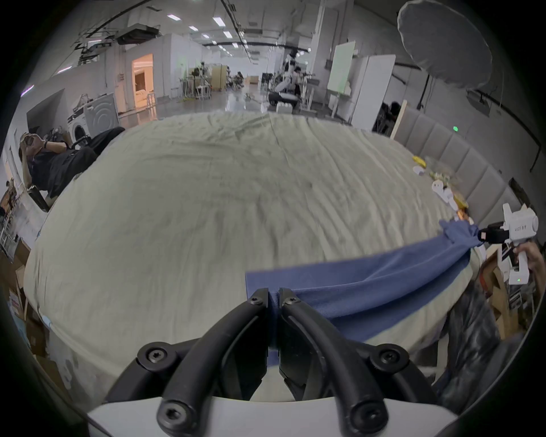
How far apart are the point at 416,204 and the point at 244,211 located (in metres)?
0.55

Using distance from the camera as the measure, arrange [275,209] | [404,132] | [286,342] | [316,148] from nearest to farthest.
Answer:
[286,342] < [275,209] < [316,148] < [404,132]

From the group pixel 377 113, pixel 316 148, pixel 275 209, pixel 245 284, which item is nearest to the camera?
pixel 245 284

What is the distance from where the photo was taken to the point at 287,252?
23.9cm

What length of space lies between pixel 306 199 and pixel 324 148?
0.33m

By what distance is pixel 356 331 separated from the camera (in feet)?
0.52

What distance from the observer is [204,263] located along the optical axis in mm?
211

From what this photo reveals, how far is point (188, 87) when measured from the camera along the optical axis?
4.08 meters

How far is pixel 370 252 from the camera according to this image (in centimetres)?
25.6

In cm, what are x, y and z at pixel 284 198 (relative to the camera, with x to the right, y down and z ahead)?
(2.3, -4.2, 32.1)

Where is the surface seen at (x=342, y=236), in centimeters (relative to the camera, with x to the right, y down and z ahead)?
(12.4, 3.0, 27.2)

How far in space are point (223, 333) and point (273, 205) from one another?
0.850 ft

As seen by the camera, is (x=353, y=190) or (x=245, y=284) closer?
(x=245, y=284)

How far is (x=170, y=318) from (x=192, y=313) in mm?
31

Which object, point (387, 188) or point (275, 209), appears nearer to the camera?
point (275, 209)

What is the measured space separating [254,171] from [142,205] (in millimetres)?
269

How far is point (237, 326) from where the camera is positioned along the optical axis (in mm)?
65

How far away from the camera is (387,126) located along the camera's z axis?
9.072ft

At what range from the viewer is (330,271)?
0.700 ft

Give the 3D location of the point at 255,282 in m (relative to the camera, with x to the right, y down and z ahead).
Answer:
(-0.023, 0.083, 0.199)

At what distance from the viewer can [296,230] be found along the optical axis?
0.884 feet

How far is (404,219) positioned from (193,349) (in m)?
0.48

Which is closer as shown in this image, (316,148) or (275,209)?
(275,209)
